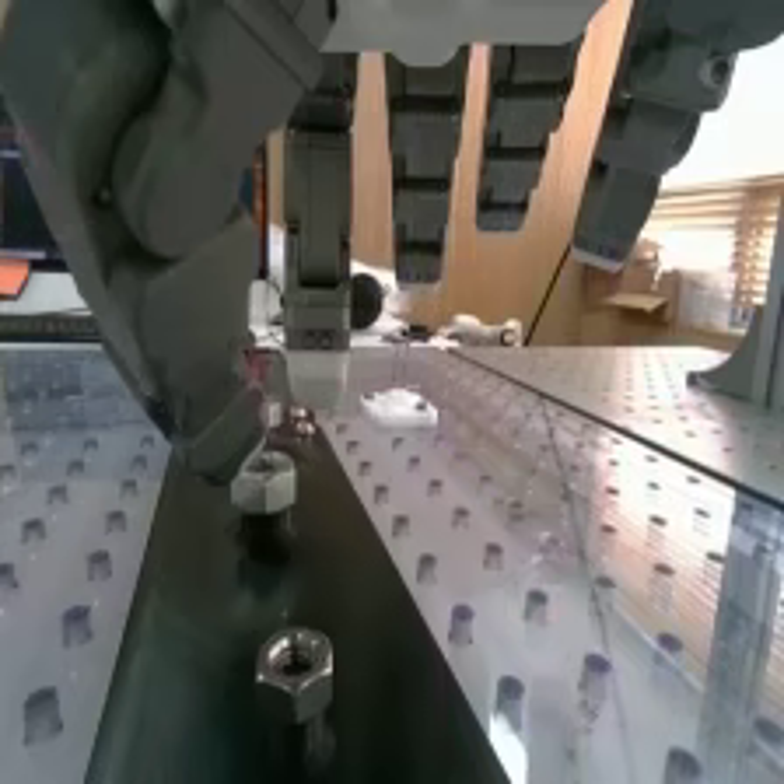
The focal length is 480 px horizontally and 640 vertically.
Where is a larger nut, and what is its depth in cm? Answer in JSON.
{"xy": [295, 666], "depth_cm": 8.6}
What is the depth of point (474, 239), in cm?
292.4
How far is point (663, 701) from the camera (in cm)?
10.9
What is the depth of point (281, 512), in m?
0.14
